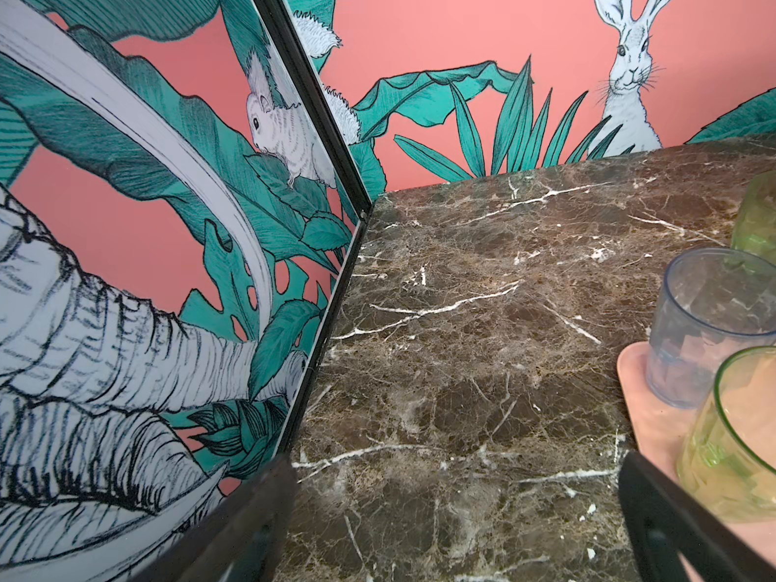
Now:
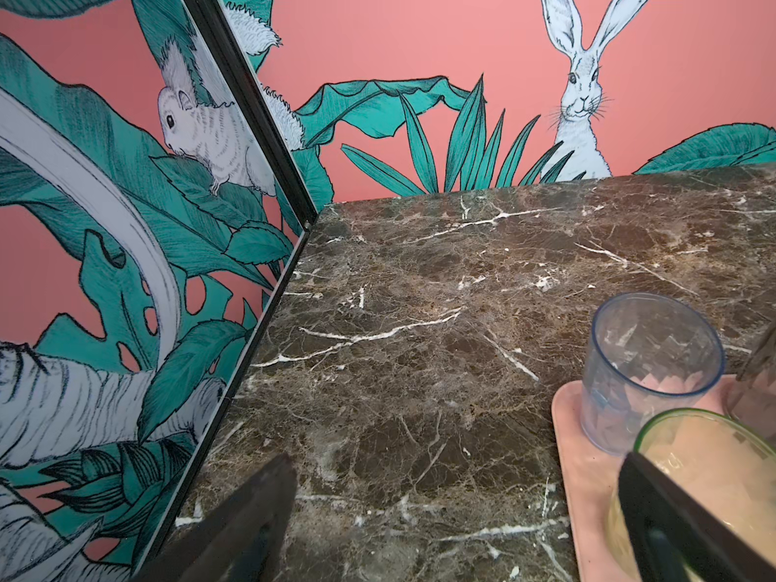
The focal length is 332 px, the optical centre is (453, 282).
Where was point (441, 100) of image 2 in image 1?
[490, 84]
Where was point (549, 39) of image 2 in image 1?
[598, 14]
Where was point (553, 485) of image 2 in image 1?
[623, 436]
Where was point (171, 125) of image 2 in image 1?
[256, 126]
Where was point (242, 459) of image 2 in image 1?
[335, 416]
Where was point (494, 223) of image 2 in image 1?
[544, 201]
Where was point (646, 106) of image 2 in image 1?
[700, 72]
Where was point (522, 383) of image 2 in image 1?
[585, 347]
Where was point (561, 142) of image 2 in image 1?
[608, 117]
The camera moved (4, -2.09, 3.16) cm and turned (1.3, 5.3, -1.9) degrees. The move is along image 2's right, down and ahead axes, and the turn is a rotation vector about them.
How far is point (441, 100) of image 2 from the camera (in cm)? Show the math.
Match in image 1: (490, 84)
Lens distortion: small, but non-square pixels can throw off triangulation
Estimated depth ≈ 55.2 cm
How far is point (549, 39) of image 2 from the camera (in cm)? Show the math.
Match in image 1: (598, 14)
Lens distortion: small, but non-square pixels can throw off triangulation
Estimated depth ≈ 49.7 cm
